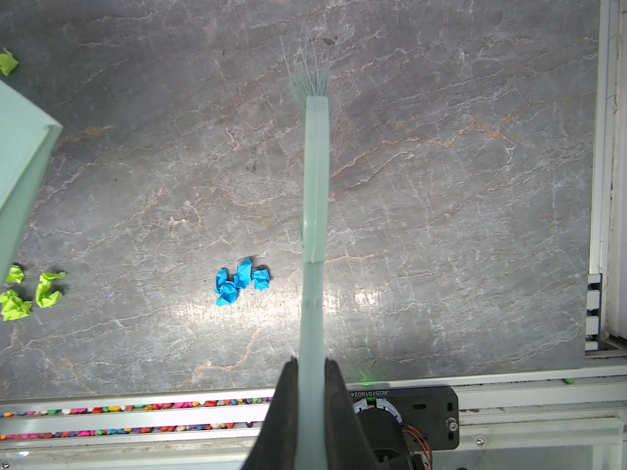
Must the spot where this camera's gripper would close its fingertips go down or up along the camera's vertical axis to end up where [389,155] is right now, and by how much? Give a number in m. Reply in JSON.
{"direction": "up", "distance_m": 0.126}

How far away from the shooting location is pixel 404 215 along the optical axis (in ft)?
0.938

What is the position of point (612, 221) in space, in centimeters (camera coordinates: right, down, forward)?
(30.8, -1.3, 27.7)

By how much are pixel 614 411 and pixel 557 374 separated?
80mm

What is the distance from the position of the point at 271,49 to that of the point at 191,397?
1.273 feet

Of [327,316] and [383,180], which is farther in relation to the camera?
[327,316]

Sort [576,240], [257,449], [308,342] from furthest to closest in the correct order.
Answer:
[576,240] → [308,342] → [257,449]

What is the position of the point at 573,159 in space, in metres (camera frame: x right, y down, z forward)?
(0.267, -0.073, 0.274)

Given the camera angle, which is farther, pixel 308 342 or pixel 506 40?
pixel 506 40

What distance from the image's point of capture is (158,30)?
0.264 m

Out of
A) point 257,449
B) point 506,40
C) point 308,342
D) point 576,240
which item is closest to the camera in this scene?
point 257,449

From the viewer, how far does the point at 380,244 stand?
0.956 feet

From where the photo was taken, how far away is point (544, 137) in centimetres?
27.1

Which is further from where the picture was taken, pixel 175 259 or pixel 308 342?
pixel 175 259

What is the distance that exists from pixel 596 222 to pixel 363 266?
0.806 feet

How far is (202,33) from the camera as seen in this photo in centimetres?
26.3

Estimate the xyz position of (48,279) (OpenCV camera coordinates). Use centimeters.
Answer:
(-30.4, 4.8, 29.8)

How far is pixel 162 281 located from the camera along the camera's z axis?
30.5 cm

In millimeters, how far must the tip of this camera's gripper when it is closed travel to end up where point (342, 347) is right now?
230

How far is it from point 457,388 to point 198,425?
1.052 ft

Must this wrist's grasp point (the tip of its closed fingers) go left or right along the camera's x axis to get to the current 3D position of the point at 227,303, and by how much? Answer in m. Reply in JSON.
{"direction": "left", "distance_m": 0.095}

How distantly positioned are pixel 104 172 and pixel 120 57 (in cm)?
11.6

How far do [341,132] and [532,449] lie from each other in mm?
409

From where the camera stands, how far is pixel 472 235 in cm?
28.7

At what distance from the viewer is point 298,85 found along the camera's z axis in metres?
0.268

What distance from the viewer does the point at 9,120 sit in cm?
13.6

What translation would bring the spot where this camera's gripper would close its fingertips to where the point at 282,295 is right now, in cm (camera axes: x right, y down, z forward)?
(-3.3, 1.7, 20.7)
